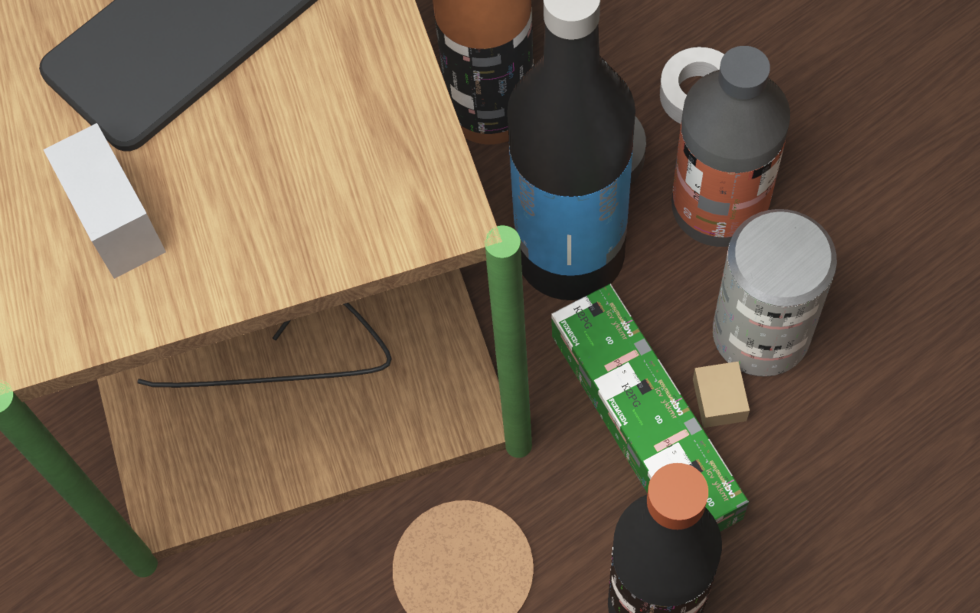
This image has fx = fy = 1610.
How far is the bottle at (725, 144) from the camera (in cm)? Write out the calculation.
Actual size ~ 6.6 cm
Opposite edges: (679, 135), (781, 156)
Size in pixels = sqrt((781 - 679)**2 + (156 - 135)**2) = 104 px
Distance from the camera = focal length * actual size / size in pixels = 1610 * 6.6 / 104 = 102.2 cm
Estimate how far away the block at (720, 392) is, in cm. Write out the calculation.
Actual size ~ 4.0 cm
Opposite edges: (714, 364), (727, 424)
Size in pixels = sqrt((727 - 714)**2 + (424 - 364)**2) = 61 px
Distance from the camera = focal length * actual size / size in pixels = 1610 * 4.0 / 61 = 105.6 cm
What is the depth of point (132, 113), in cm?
82.3
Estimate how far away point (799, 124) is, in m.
1.157
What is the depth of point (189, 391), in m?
1.076
